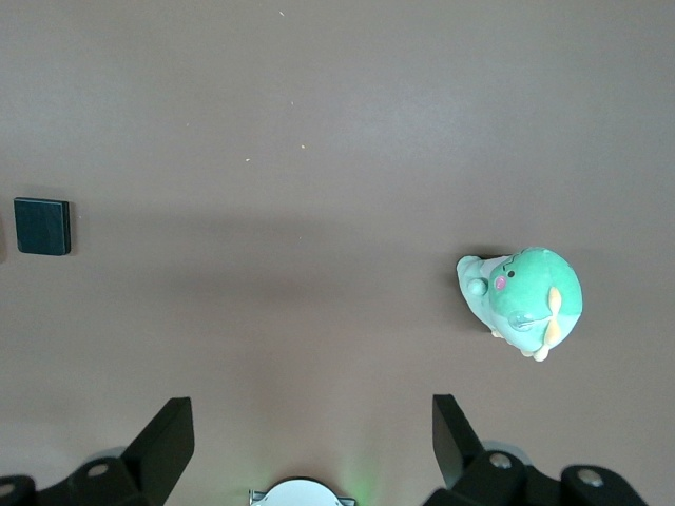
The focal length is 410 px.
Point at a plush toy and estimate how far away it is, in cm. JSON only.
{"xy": [523, 299], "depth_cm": 45.4}
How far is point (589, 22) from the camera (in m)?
0.54
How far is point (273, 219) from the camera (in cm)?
60.9
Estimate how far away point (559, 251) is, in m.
0.61
